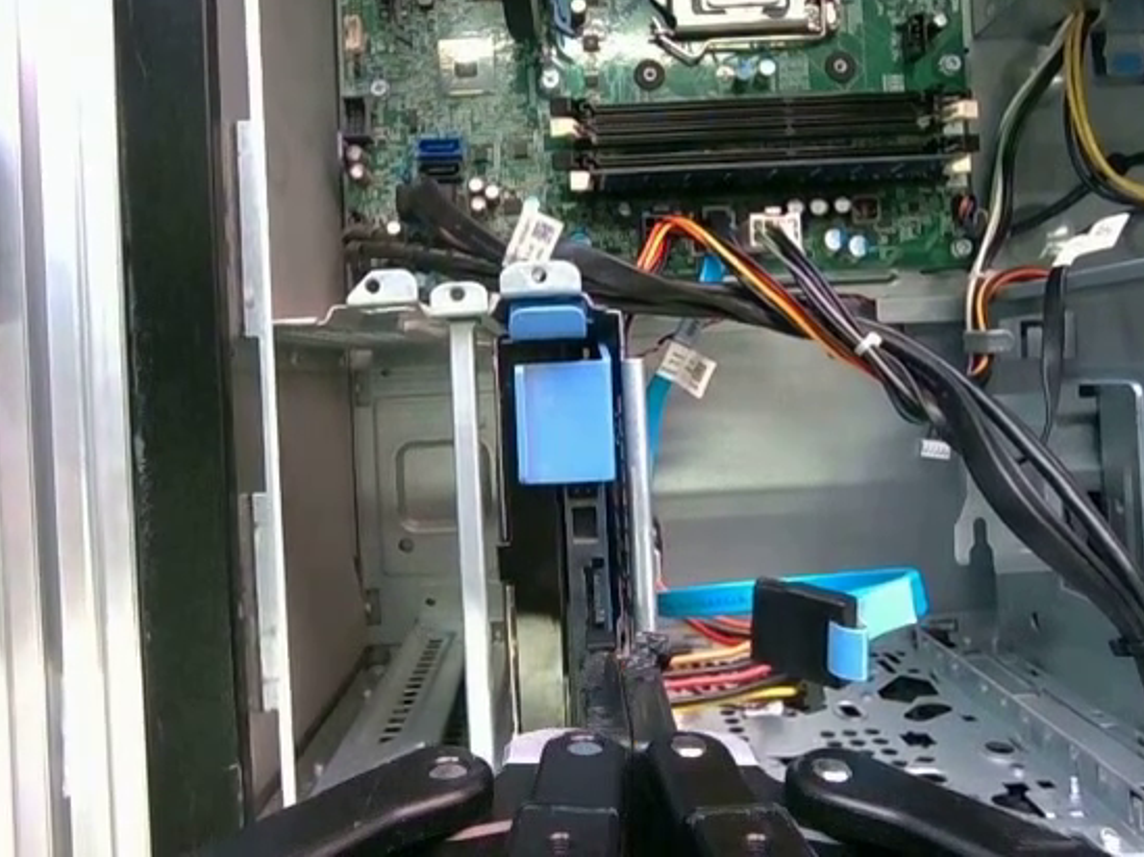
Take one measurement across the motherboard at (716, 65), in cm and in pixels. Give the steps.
Real size ≈ 24.3 cm
Edges: (342, 65), (965, 65)
Size in the image = 965 - 342 = 623 px
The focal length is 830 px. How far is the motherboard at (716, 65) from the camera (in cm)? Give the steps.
Depth = focal length * real size / size in the image = 830 * 24.3 / 623 = 32.4 cm
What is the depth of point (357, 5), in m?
0.319
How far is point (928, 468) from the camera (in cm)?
33.8
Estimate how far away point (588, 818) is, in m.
0.095
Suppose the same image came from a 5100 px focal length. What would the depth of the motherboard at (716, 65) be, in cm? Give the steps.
Depth = focal length * real size / size in the image = 5100 * 24.3 / 623 = 198.9 cm
